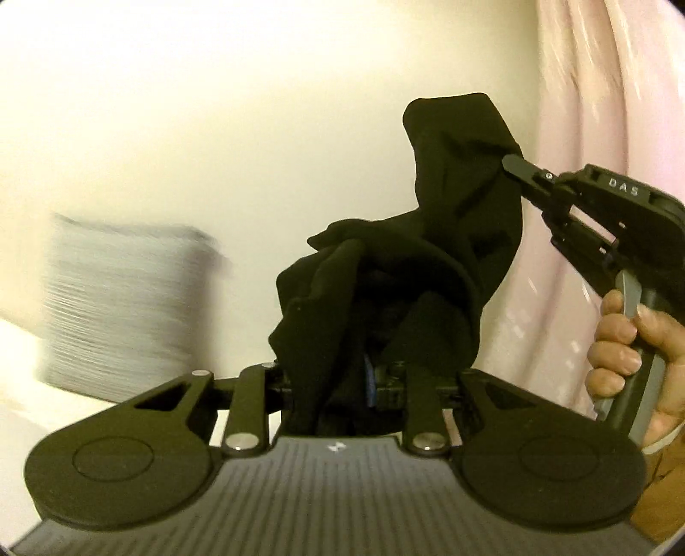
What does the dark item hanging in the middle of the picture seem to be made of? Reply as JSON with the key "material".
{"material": "fabric"}
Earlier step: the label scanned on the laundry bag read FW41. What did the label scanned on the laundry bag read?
The label on the laundry bag read FW41.
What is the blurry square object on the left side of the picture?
It looks like a pillow.
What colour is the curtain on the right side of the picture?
The curtain is pink.
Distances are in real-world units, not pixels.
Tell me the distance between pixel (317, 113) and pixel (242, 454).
56.4 cm.
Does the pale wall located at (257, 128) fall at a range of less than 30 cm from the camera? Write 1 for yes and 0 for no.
0
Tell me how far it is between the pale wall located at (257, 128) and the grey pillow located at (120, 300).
40.0 cm.
